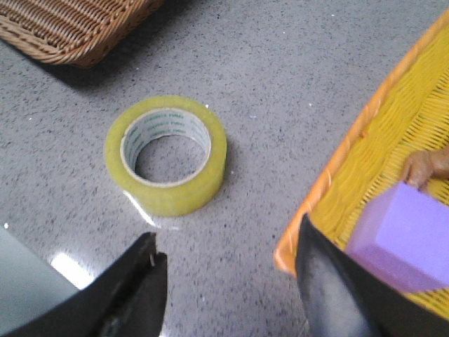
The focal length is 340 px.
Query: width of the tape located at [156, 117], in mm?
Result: approximately 115 millimeters
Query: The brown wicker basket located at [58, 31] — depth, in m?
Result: approximately 0.406 meters
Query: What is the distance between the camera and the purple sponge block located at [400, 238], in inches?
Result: approximately 10.1 inches
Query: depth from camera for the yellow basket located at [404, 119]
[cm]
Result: approximately 36.3 centimeters
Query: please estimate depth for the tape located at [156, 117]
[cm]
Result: approximately 33.9 centimeters
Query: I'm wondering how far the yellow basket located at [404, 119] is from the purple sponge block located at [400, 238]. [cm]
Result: approximately 15.8 centimeters
